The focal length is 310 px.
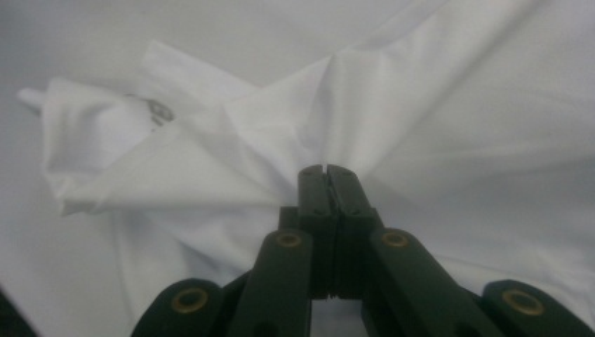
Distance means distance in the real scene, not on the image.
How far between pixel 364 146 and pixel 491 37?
0.094 meters

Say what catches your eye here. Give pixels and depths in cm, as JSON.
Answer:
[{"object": "cloth", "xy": [230, 134], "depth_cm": 14.9}]

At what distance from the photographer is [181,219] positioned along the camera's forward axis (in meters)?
0.129

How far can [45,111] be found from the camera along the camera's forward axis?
0.434ft

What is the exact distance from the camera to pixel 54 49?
0.174 m

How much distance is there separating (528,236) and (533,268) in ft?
0.080

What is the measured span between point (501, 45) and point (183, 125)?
17.1cm

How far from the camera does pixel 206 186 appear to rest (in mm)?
122

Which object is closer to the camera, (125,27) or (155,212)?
(155,212)

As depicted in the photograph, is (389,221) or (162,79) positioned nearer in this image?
(389,221)

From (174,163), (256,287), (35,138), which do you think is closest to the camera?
(256,287)

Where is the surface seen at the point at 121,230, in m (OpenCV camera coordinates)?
(-0.081, 0.029, 0.140)

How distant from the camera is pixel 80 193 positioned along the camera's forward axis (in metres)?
0.121

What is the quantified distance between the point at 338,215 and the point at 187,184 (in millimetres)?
68

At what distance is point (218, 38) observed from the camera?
0.172 meters

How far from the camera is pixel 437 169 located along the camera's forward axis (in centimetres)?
14.7

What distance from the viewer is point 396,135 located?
143mm

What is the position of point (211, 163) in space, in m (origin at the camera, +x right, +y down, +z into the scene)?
(-0.036, -0.002, 0.129)
